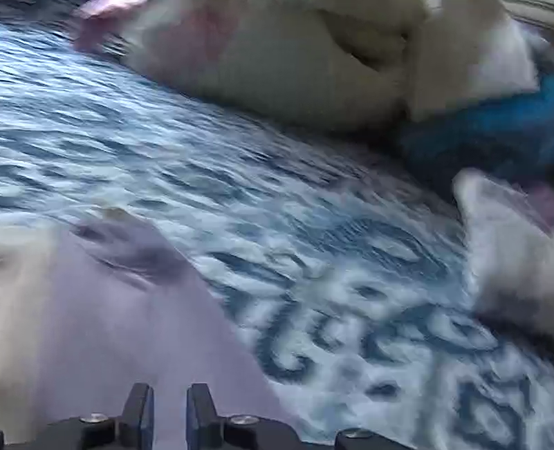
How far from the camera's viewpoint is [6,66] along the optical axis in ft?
2.525

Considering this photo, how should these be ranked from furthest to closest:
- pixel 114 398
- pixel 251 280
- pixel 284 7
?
pixel 284 7 > pixel 251 280 > pixel 114 398

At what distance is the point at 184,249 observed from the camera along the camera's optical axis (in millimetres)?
389

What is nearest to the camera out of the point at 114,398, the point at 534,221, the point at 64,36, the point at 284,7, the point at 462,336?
the point at 114,398

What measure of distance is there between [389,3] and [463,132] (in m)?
0.284

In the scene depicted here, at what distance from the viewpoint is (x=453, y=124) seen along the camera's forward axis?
98.3 centimetres

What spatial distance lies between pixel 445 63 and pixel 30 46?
0.884 metres

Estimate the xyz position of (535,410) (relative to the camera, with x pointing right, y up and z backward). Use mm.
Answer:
(220, -142, -368)

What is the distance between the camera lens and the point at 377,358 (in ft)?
1.148

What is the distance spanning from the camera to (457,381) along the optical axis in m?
0.359

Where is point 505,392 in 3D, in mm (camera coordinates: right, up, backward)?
(190, -126, -373)

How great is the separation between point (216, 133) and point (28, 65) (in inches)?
15.15

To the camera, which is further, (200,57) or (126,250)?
(200,57)

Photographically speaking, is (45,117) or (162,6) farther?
(162,6)

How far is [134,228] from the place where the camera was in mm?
326

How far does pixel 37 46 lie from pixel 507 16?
1.068 meters

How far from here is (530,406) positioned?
0.370 m

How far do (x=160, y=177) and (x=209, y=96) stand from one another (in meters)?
0.508

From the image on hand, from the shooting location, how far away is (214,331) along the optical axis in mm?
277

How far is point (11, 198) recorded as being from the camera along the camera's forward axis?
35.8 cm

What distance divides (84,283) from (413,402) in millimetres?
219

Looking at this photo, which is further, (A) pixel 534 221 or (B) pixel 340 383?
(A) pixel 534 221

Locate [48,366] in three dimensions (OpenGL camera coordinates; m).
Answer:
(-0.100, -0.062, -0.207)
